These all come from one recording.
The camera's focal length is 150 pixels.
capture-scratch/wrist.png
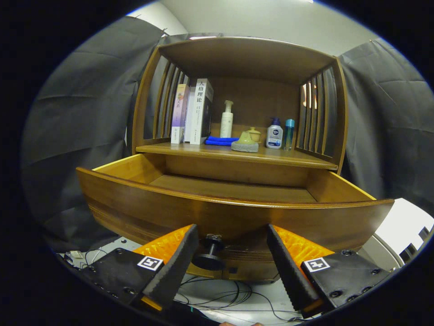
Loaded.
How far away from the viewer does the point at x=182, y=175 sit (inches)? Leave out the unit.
18.4
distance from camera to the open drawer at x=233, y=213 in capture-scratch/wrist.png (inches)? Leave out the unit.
5.0
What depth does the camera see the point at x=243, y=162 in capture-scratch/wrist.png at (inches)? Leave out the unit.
16.9
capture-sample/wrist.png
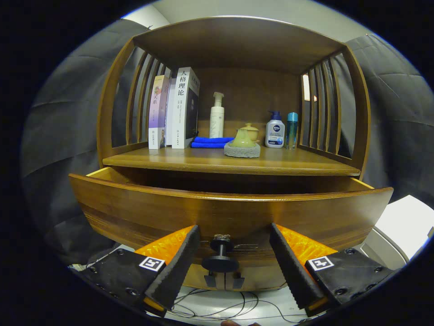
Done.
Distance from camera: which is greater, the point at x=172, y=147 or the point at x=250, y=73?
point at x=250, y=73
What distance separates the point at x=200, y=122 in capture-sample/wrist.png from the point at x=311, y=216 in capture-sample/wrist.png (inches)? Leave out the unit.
19.8
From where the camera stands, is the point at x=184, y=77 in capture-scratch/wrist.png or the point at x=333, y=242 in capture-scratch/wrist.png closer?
point at x=333, y=242 in capture-scratch/wrist.png
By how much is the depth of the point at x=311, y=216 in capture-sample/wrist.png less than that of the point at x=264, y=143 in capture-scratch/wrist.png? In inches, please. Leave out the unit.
19.4
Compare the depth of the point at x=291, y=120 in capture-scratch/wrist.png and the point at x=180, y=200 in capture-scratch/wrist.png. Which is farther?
point at x=291, y=120 in capture-scratch/wrist.png
